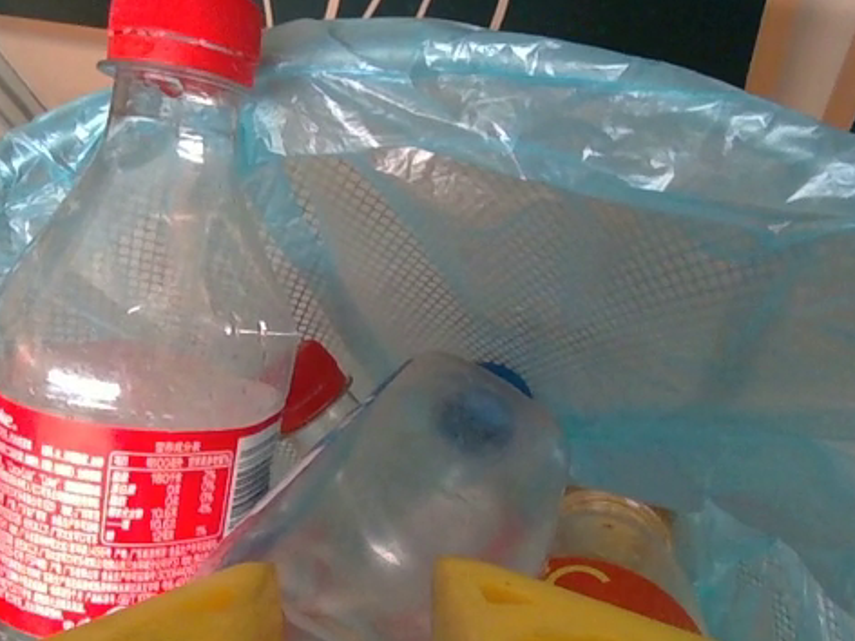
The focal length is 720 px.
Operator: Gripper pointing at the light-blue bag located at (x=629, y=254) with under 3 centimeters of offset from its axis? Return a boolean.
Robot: False
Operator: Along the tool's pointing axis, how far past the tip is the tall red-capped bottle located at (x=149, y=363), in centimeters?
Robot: 5.1
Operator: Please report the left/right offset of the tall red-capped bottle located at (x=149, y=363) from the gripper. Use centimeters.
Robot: left: 3.8
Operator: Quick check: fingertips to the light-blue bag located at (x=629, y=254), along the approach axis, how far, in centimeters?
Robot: 7.2
